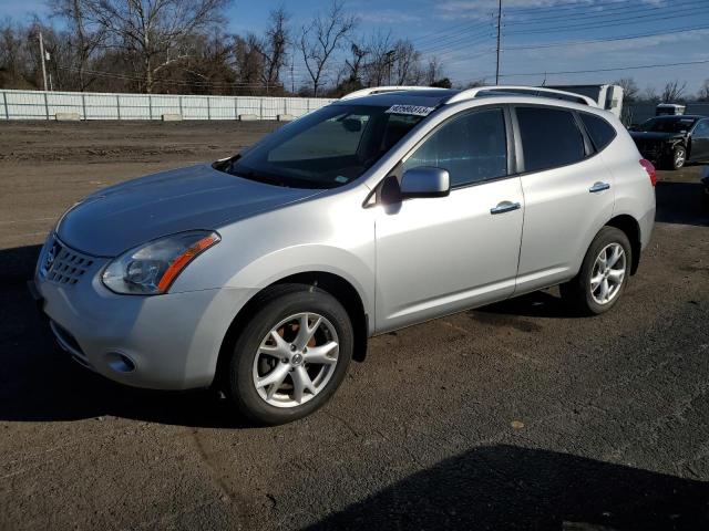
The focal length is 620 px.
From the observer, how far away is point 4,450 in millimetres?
3074

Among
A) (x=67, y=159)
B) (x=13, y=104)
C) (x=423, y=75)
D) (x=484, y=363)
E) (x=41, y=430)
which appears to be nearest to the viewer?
(x=41, y=430)

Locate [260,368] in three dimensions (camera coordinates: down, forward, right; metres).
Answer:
(0.55, 3.31, -0.50)

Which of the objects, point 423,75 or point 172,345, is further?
point 423,75

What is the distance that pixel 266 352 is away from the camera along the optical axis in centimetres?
325

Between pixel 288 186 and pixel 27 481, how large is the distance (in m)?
2.06

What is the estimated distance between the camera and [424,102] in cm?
425

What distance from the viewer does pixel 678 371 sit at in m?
4.28

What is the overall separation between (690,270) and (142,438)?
20.6 ft

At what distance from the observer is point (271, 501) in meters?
2.79

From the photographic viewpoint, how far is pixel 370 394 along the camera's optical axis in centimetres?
383

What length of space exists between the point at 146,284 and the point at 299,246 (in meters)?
0.79

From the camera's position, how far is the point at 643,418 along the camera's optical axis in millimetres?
3613

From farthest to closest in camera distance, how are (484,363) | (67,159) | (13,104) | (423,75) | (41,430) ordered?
(423,75)
(13,104)
(67,159)
(484,363)
(41,430)

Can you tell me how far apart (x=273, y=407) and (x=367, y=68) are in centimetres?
7872

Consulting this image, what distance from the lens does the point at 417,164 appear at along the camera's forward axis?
3.87 meters

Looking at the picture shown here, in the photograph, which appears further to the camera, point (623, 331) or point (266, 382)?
point (623, 331)

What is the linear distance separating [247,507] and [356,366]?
1.61 meters

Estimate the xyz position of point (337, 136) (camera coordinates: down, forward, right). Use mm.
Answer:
(-962, 4617, -128)

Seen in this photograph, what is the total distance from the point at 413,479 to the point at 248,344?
1.04m

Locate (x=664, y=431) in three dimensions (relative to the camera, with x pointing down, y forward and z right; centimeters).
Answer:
(93, 347, 174)

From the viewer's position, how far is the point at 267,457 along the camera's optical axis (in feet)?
10.2
